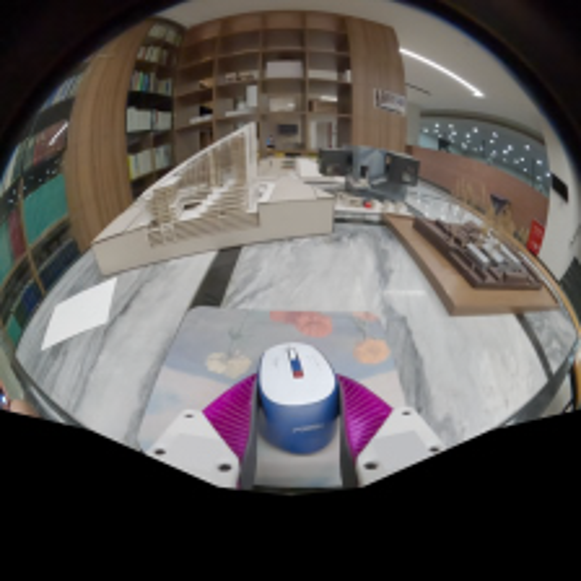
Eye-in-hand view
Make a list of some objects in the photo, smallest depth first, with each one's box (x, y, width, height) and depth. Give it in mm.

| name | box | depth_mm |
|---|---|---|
| floral mouse pad | [137, 306, 268, 143] | 240 |
| beige architectural model | [93, 124, 242, 151] | 406 |
| black computer monitor | [319, 148, 34, 28] | 659 |

